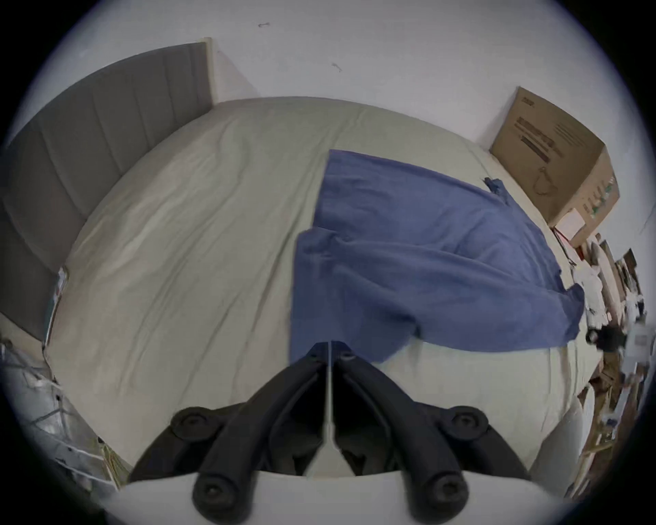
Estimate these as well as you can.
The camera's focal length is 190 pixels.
* **front-most of point (232, 128), point (191, 219):** point (191, 219)
* **nearer the camera, point (395, 117) or point (159, 268):** point (159, 268)
* **depth order point (428, 181) vs point (163, 227) - farther:** point (428, 181)
* **point (226, 140) range from camera:** 35.8 cm
